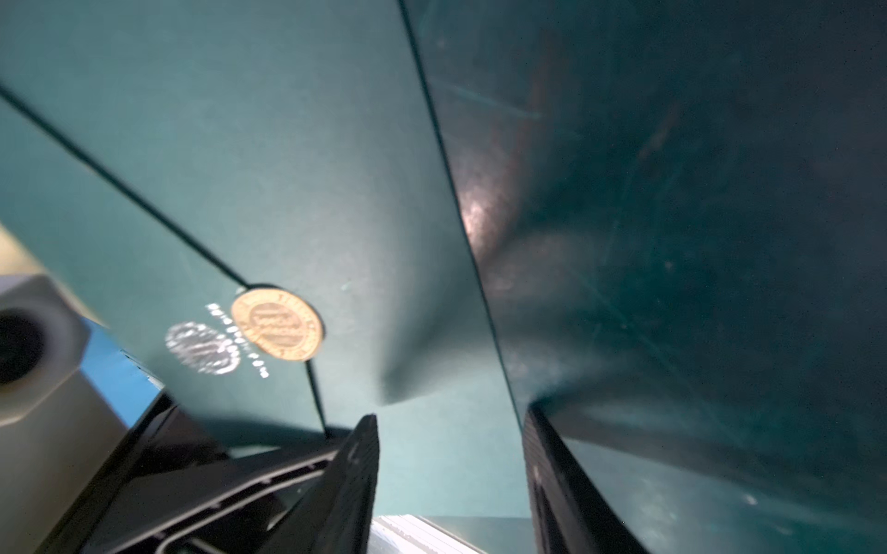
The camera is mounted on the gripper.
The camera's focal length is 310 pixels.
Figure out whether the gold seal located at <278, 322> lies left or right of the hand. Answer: left
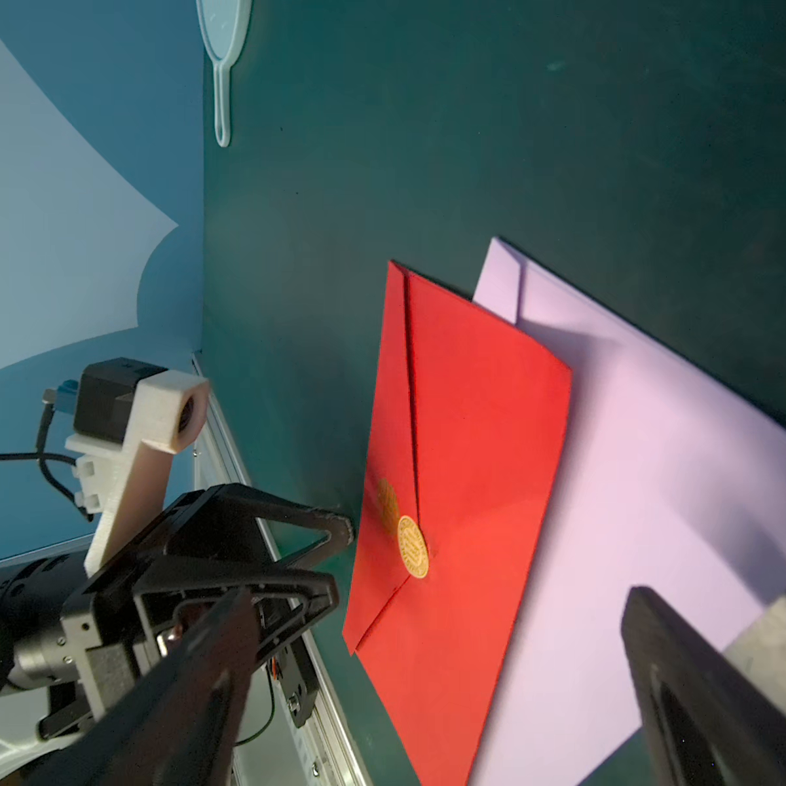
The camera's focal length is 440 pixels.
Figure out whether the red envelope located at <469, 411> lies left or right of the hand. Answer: right
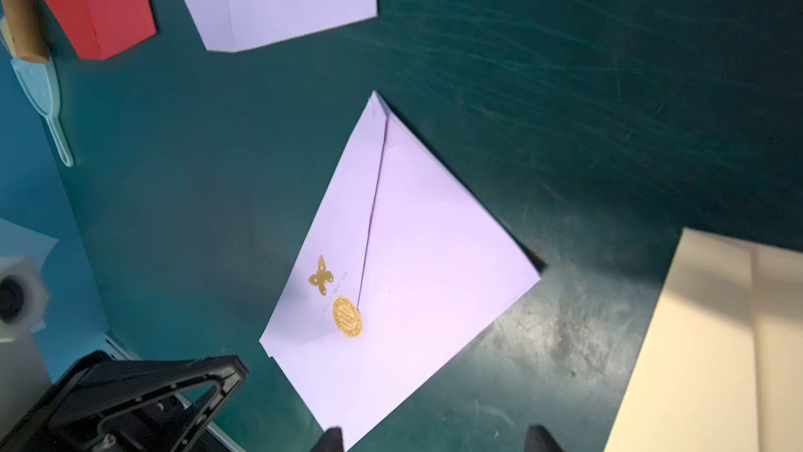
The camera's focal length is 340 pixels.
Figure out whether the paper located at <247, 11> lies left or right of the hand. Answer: left
